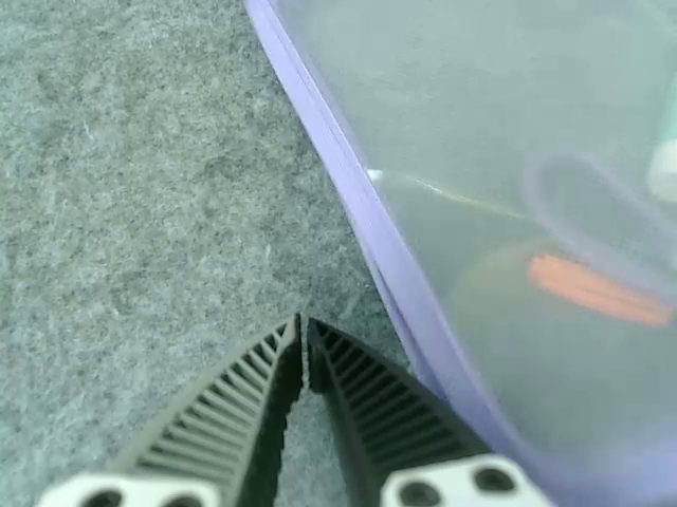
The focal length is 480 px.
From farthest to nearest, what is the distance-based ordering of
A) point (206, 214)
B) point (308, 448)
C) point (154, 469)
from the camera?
1. point (206, 214)
2. point (308, 448)
3. point (154, 469)

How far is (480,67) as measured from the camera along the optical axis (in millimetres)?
171

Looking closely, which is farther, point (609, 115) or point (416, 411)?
point (609, 115)

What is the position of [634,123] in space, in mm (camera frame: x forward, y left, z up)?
(162, -100, 44)

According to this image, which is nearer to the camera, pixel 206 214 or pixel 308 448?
pixel 308 448

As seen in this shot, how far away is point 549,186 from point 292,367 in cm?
10.3

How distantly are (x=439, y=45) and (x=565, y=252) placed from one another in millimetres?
86

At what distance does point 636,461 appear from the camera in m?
0.127

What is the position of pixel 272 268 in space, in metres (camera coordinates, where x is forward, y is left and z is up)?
(0.156, 0.021, -0.005)

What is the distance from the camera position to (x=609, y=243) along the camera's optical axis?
0.497ft

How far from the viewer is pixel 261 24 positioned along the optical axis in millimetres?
180

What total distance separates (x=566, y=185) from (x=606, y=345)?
0.052 metres

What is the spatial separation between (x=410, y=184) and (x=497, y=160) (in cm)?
3.0

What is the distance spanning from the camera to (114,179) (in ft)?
0.550

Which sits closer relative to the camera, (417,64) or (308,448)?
(308,448)

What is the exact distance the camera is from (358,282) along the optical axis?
0.501ft

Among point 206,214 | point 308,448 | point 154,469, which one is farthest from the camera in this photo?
point 206,214

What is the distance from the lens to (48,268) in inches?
6.31

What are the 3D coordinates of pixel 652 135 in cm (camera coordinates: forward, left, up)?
(16.0, -10.6, 4.0)

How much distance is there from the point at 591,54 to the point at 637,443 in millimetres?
129

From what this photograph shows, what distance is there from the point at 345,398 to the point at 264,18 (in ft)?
0.483

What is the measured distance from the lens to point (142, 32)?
18.3 cm

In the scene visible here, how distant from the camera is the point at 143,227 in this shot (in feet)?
0.531
